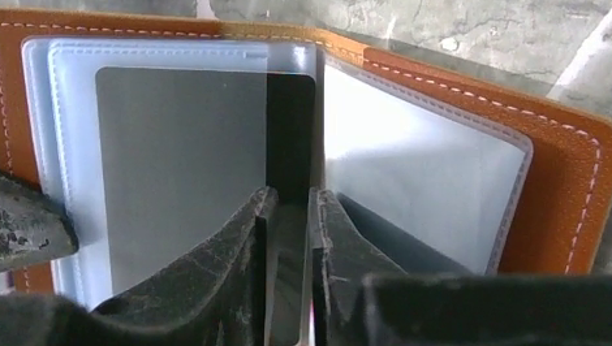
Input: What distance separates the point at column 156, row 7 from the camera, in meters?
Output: Approximately 0.197 m.
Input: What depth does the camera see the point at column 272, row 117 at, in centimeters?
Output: It's about 14.1 cm away.
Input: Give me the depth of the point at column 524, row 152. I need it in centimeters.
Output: 10.1 cm, roughly.
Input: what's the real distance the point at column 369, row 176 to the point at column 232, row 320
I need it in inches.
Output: About 2.5 in.
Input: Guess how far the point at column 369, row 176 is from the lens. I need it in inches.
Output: Looks like 5.3 in.
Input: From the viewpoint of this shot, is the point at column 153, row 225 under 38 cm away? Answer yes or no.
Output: yes
